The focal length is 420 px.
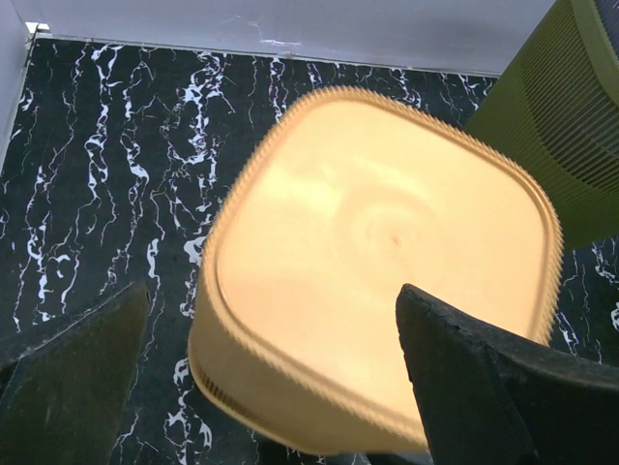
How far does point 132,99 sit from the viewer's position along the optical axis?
604mm

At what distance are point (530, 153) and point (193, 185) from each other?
16.32 inches

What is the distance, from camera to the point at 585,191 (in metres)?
0.458

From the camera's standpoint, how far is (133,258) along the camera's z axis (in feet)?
1.677

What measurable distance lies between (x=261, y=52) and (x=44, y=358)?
0.697m

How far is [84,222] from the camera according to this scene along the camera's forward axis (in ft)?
1.691

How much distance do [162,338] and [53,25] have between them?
1.708 feet

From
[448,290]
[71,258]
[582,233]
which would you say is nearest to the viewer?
[448,290]

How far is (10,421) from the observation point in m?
0.065

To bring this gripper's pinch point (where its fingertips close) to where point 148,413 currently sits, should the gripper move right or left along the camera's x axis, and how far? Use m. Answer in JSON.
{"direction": "left", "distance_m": 0.165}

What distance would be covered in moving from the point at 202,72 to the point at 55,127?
0.234 m

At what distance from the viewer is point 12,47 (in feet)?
1.896

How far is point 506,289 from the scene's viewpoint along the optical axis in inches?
9.70

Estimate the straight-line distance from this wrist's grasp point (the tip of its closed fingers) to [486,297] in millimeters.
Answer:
148

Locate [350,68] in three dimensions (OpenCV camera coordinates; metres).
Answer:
(0.069, -0.279, 0.720)

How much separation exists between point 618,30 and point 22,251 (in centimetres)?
65.1

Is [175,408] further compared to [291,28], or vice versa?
[291,28]

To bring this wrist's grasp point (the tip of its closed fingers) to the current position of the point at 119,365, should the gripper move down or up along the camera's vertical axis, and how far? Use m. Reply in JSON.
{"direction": "down", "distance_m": 0.018}

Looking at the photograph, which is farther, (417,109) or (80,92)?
(417,109)

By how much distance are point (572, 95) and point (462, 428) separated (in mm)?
424

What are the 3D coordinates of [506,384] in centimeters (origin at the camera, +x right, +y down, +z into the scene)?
(3.9, 3.0, 8.5)

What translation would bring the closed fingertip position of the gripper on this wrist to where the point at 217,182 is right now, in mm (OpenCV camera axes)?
(-116, -90, 431)

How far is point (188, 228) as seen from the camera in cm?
54.3

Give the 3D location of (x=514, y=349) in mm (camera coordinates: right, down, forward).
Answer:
(43, 25, 91)

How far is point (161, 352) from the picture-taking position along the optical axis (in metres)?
0.475

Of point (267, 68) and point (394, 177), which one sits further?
point (267, 68)

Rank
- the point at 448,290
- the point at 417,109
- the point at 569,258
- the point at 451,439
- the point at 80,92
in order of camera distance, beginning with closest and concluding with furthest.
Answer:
the point at 451,439 → the point at 448,290 → the point at 80,92 → the point at 569,258 → the point at 417,109
